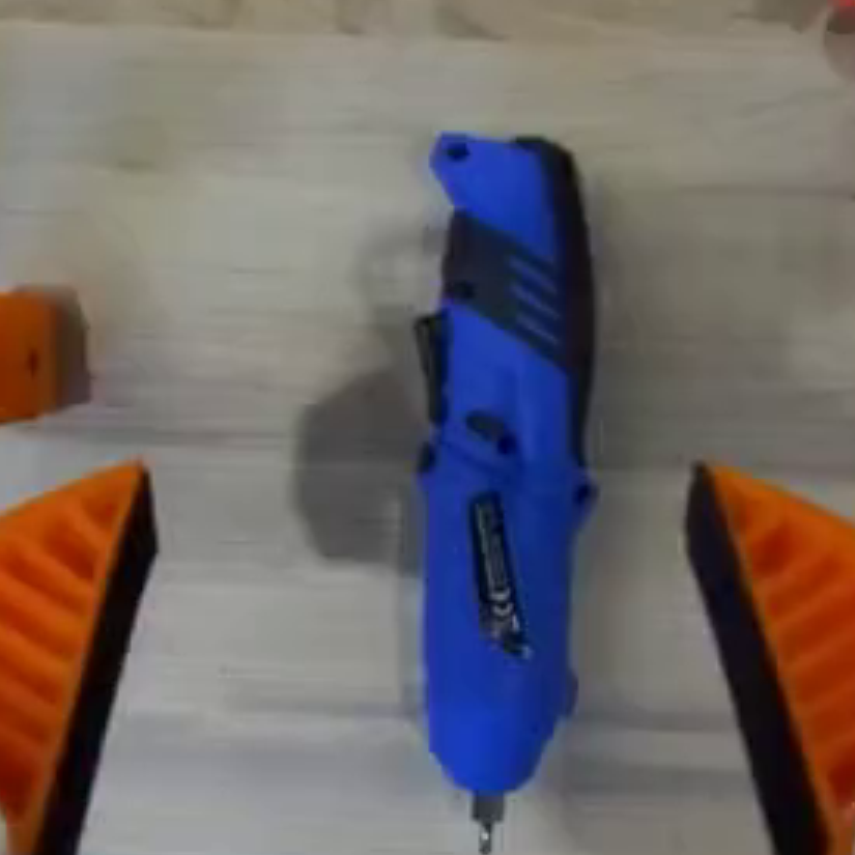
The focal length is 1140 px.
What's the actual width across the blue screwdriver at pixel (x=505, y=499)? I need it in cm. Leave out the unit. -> 5.3
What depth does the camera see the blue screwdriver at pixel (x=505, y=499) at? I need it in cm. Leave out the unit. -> 33.8
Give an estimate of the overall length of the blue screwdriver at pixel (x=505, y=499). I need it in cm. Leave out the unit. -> 20.0
